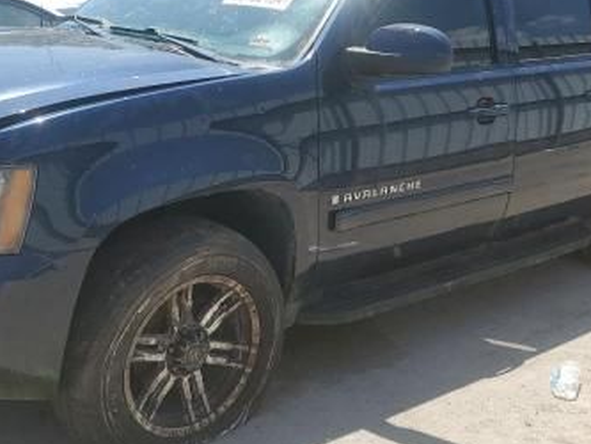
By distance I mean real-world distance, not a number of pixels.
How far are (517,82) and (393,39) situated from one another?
1075 millimetres

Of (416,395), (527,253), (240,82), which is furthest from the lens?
(527,253)

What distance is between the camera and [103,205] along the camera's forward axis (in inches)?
121

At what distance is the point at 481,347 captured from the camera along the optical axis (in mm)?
4785

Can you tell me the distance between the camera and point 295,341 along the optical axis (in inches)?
184

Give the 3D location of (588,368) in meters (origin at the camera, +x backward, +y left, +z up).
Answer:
(-4.61, -1.33, -0.66)

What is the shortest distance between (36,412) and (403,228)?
5.36 ft

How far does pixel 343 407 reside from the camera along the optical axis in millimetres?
4037

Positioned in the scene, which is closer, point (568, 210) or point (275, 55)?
point (275, 55)

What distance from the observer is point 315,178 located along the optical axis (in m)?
3.71

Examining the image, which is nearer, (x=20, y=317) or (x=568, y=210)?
(x=20, y=317)

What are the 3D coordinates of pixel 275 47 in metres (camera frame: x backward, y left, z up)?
(-3.78, 0.07, 0.66)

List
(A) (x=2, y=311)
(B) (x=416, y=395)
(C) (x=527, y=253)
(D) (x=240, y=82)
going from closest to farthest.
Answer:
(A) (x=2, y=311), (D) (x=240, y=82), (B) (x=416, y=395), (C) (x=527, y=253)

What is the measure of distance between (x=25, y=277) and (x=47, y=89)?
61cm

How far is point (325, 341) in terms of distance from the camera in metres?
4.70

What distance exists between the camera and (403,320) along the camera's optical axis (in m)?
5.03

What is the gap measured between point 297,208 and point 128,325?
809 mm

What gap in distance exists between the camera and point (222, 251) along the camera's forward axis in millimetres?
3411

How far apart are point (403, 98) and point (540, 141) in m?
1.05

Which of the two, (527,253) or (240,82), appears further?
(527,253)

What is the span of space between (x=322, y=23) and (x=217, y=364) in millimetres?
1341

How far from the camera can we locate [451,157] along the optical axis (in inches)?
168

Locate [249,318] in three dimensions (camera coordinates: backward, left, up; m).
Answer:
(-3.64, 0.17, -0.35)
